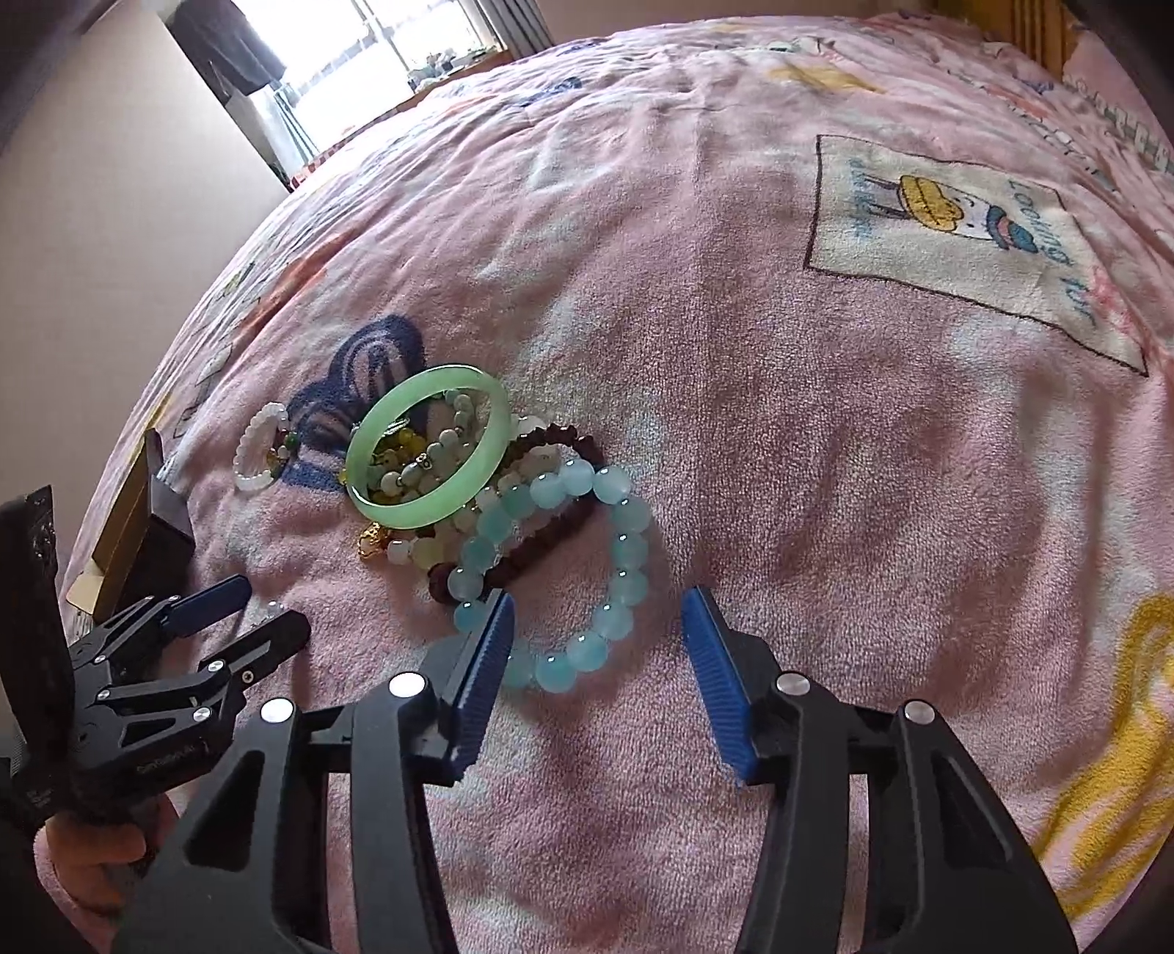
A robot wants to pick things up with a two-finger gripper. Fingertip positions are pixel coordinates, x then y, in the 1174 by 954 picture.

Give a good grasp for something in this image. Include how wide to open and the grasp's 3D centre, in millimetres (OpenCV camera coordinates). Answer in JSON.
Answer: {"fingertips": [[361, 534], [499, 360]], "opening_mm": 90, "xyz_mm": [-65, -15, 170]}

